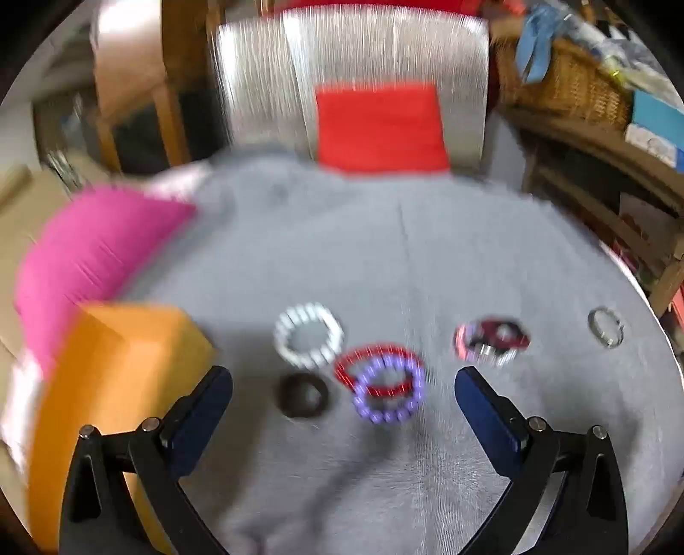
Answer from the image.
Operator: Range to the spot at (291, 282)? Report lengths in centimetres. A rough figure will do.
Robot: approximately 31 cm
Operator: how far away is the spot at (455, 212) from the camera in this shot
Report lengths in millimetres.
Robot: approximately 422 mm
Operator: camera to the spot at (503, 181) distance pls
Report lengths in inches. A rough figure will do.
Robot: approximately 34 in
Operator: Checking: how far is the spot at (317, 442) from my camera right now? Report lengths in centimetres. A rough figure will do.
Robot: approximately 17 cm
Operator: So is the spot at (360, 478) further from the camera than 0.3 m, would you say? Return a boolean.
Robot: false
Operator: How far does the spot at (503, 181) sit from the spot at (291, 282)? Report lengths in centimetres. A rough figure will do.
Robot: approximately 102 cm
